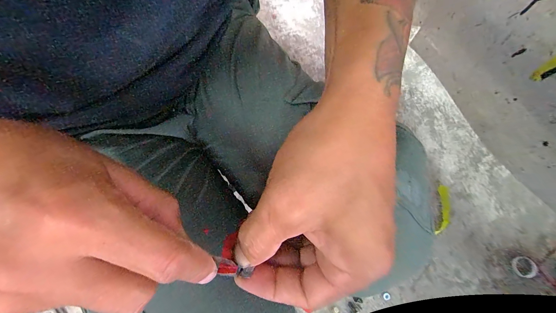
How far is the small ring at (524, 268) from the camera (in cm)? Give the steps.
Edges: (511, 267), (538, 267)
Real size ≈ 6.0 cm
Size in pixels = 538 - 511 = 27 px
Focal length ≈ 250 px
Depth = focal length × real size / size in pixels = 250 × 6.0 / 27 = 55.6 cm
